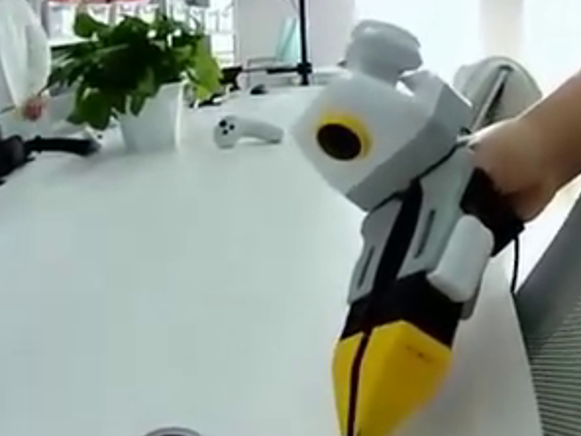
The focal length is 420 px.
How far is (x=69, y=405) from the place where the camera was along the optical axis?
19.7 centimetres

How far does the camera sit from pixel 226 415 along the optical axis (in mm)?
190

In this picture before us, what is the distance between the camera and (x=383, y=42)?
183mm

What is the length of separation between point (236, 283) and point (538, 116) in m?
0.24

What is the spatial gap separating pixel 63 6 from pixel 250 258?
2.78 meters

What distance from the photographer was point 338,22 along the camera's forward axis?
5.21 m

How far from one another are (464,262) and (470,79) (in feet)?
2.87

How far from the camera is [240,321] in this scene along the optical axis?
0.27 meters

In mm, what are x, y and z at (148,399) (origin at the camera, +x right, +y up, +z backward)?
(-81, -96, -202)

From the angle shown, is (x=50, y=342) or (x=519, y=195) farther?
(x=50, y=342)

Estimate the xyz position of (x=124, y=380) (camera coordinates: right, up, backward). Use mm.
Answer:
(-101, -91, -217)

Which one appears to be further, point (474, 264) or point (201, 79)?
point (201, 79)

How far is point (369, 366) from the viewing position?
5.75 inches

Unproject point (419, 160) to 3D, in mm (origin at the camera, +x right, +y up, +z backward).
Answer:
(61, 29, -190)

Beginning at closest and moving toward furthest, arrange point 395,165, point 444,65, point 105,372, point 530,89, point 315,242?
point 395,165 < point 105,372 < point 315,242 < point 530,89 < point 444,65

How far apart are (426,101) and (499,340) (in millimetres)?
151

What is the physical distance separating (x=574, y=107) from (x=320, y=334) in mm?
221

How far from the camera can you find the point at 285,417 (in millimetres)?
187

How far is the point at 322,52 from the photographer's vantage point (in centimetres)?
539.0

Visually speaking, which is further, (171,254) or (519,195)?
(171,254)

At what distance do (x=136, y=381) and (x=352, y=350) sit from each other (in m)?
0.13

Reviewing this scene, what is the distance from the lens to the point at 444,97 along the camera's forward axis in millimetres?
185

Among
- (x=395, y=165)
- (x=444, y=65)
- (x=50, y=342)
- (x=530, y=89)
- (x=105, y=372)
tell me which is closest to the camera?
(x=395, y=165)
